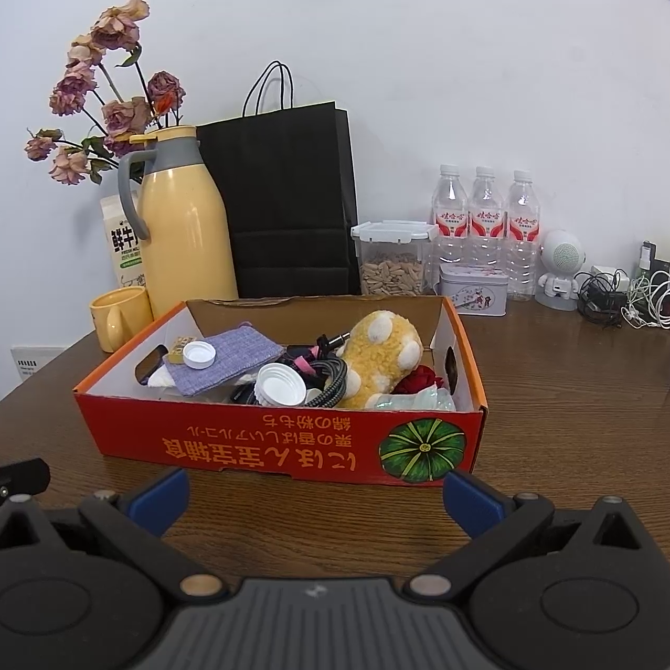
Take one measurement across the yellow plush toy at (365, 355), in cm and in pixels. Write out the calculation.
True span: about 5.5 cm
Edges: (349, 338), (394, 386)
Span in pixels = sqrt((394 - 349)^2 + (386 - 338)^2) = 66 px
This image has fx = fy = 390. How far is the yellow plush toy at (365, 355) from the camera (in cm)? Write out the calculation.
Distance = focal length * true span / span in pixels = 390 * 5.5 / 66 = 32.5 cm
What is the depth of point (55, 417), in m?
0.393
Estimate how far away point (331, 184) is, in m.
0.526
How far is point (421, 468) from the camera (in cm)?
26.1
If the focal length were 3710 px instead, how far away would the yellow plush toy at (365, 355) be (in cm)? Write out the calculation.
Distance = focal length * true span / span in pixels = 3710 * 5.5 / 66 = 309.2 cm
